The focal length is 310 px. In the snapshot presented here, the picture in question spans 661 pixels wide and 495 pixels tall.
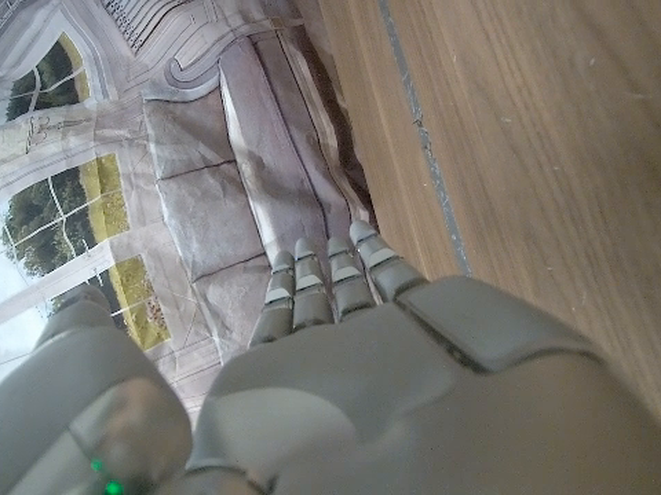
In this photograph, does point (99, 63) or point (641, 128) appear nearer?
point (641, 128)

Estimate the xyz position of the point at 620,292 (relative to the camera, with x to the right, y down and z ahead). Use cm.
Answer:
(12.5, 1.9, 15.8)

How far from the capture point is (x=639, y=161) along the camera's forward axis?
0.456 feet

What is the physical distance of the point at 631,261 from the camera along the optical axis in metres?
0.151

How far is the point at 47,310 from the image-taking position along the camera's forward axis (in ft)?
1.633

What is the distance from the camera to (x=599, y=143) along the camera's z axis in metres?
0.152

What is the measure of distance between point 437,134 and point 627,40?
154 mm

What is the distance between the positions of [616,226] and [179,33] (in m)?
0.690

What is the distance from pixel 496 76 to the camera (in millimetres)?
200

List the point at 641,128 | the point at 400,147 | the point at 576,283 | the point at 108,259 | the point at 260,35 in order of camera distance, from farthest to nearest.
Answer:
1. the point at 260,35
2. the point at 108,259
3. the point at 400,147
4. the point at 576,283
5. the point at 641,128

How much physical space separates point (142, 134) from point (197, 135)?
10.3cm

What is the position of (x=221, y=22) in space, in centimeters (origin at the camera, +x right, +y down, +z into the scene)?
(-20.5, -38.3, 55.4)

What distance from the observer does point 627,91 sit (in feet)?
0.450

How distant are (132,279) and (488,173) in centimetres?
51.3

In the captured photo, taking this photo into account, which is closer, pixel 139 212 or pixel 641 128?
pixel 641 128

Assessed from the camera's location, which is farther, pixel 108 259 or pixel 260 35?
pixel 260 35

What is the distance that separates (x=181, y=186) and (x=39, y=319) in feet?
1.197

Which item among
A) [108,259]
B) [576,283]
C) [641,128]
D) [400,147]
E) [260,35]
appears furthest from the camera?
[260,35]

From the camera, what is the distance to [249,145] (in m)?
0.575

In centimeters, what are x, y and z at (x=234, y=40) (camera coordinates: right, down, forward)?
(-17.9, -35.0, 55.3)

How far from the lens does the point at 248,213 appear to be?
52.7cm

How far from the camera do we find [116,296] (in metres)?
0.473
